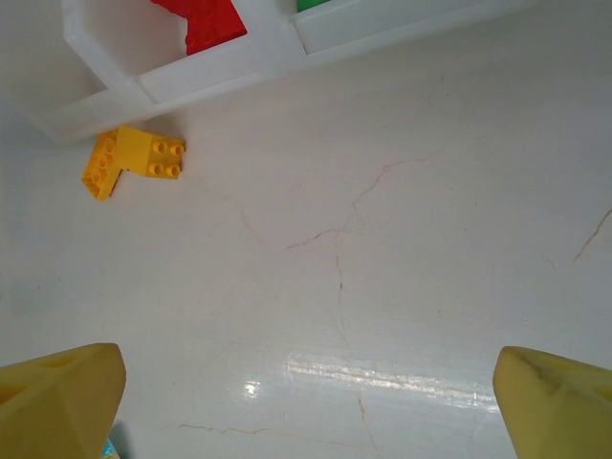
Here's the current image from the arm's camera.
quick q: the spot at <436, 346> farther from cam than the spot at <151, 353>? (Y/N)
N
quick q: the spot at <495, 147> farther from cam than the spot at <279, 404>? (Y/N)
N
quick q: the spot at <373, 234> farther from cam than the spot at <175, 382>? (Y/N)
N
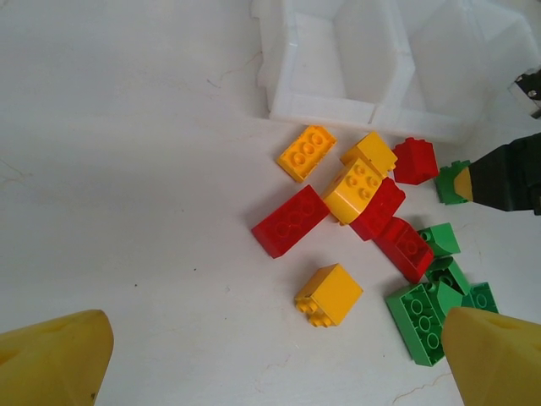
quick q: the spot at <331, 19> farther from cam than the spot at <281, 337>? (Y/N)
Y
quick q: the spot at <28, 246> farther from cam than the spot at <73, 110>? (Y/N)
N
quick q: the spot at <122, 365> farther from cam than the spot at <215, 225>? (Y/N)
N
